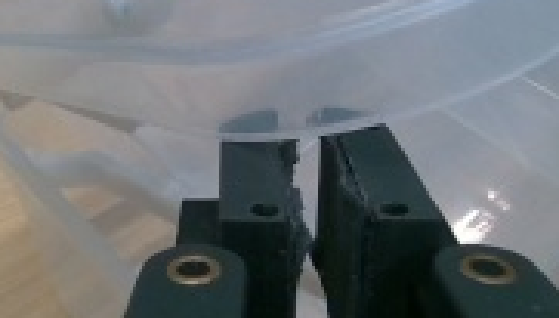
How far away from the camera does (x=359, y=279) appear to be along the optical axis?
0.082 m

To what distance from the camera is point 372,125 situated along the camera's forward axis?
96 millimetres

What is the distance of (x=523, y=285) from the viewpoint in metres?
0.071

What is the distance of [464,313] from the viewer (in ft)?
0.216

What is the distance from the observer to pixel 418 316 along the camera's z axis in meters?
0.079

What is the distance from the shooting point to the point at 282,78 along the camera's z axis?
93mm

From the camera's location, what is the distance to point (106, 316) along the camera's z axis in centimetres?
24.1

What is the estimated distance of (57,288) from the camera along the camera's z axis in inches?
10.63

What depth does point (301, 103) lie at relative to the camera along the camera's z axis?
0.094 metres
